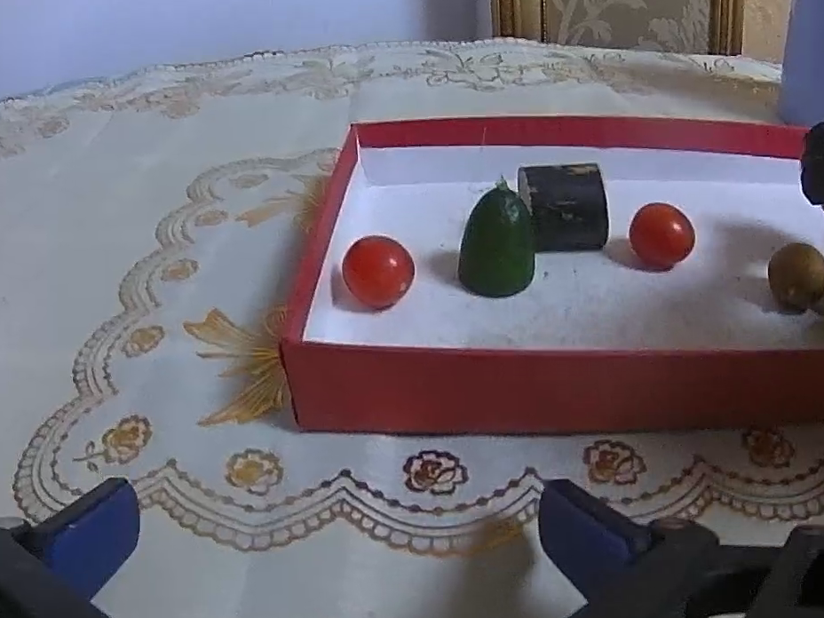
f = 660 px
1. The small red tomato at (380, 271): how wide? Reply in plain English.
Approximately 2.6 centimetres.
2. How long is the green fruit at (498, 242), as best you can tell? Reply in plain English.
I'd put the green fruit at (498, 242) at 4.1 centimetres.
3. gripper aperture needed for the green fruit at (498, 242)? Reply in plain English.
About 2.7 centimetres across.
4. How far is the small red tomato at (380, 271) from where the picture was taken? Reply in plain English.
About 23.8 centimetres from the camera.
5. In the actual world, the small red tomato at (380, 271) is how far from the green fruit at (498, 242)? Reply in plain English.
I'd say 4.5 centimetres.
